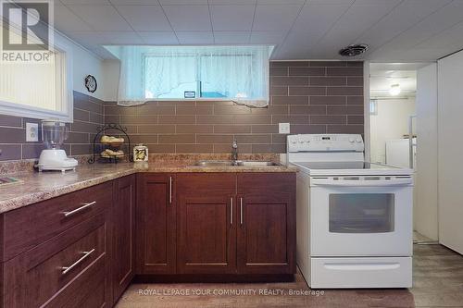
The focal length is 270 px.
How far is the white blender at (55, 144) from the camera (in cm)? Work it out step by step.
Edges: (56, 120), (56, 170)
Real span ≈ 31.7 cm
Span in the image = 170 - 120 = 50 px
Depth = focal length * real span / span in the image = 270 * 31.7 / 50 = 171.2 cm
